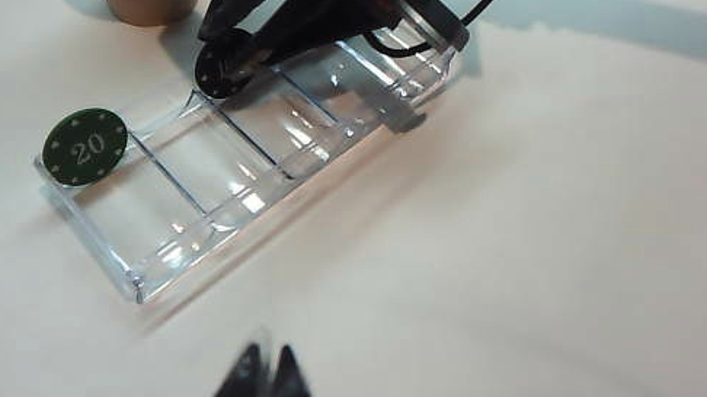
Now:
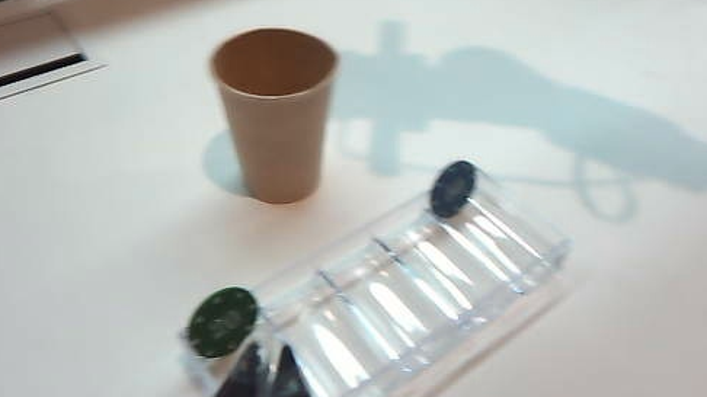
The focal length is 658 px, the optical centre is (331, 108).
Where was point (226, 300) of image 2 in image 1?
[86, 122]
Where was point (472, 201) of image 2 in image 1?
hidden
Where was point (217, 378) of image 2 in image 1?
[84, 206]
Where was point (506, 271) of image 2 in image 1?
[392, 74]
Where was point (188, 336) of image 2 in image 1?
[45, 163]
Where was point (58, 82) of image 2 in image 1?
out of view
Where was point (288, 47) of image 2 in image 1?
out of view
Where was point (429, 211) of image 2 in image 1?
hidden
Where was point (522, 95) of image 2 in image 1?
out of view
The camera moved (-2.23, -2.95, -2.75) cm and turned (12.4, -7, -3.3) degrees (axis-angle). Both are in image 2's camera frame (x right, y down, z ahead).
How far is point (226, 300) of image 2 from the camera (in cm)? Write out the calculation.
Match in image 1: (86, 122)
Lens distortion: small
Corrected for the turn = (86, 122) rotated by (-12.4, 7, 3.3) degrees = (165, 252)
Disparity in x = 165 − 226 = -61 px
Pixels from centre = 165 − 331 = -166 px
Depth = (focal length × move right − pixels from centre × move ahead) / disparity = (658 × (-2.23) − (-166) × (-2.75)) / (-61) = (-1467.34 − 456.5) / (-61) = -1923.84 / (-61) = 31.5 cm
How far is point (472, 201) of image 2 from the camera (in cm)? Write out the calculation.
Match in image 1: hidden, so can't triangulate
Depth by eye ≈ 41.8 cm
